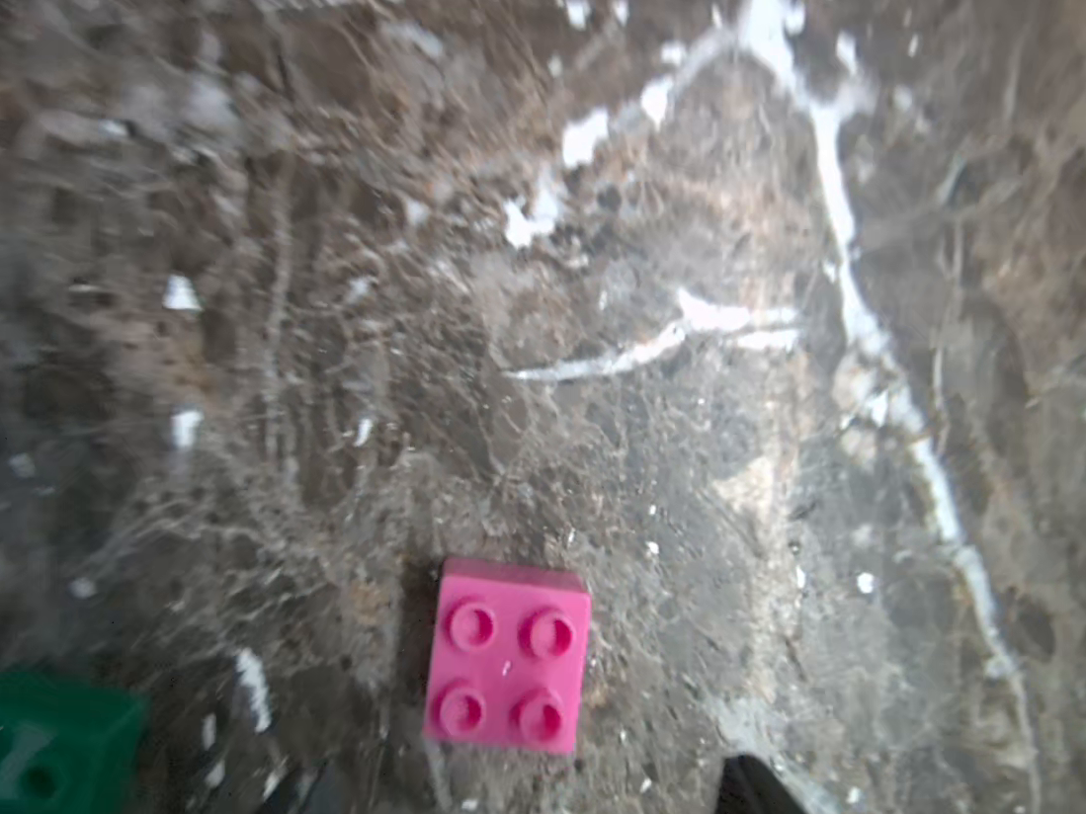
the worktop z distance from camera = 15.9 cm.
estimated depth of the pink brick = 13.7 cm.
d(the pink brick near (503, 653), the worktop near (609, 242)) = 9.0 cm.
